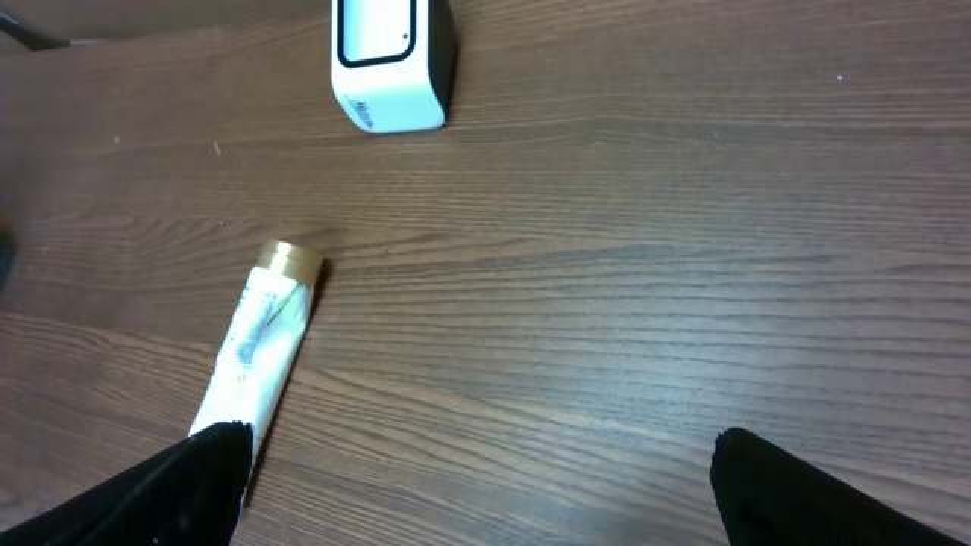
Is the gripper to the right of the small white box @ column 392, row 35?
Answer:
yes
In camera-relative terms, what left/right, up/down and forward/back movement carries the small white box @ column 392, row 35 to the position of the tube @ column 270, row 317?
Answer:
left: 9.1 centimetres, then down: 22.1 centimetres, then back: 1.0 centimetres
